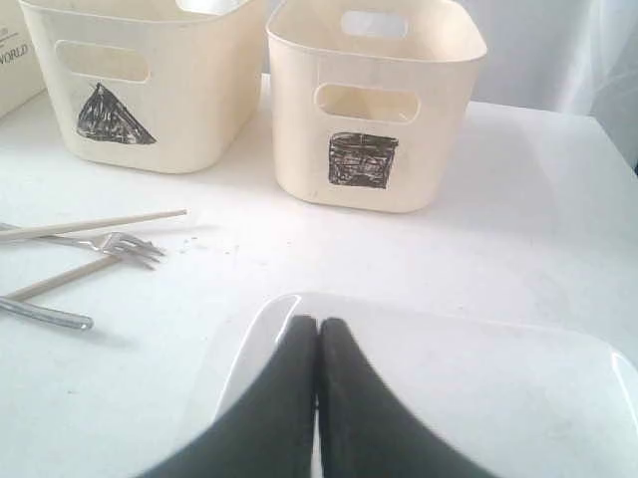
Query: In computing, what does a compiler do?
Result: Translates source code into lower-level code, such as machine code
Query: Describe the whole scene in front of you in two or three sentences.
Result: Two cream bins with handle holes stand at the back of a white surface, one with a dark triangle drawn on it and the other with a dark square. A fork, another metal utensil handle and two thin pale sticks lie on the left. My dark gripper points over a pale, see-through tray-like item with rounded corners in the foreground.
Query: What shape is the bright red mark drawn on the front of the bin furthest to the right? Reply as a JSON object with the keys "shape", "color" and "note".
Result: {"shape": "square", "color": "black", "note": "The mark is black, not bright red."}
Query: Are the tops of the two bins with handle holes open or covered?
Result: The tops of both bins are open.
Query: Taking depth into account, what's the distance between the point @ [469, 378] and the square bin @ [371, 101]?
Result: approximately 0.392 m
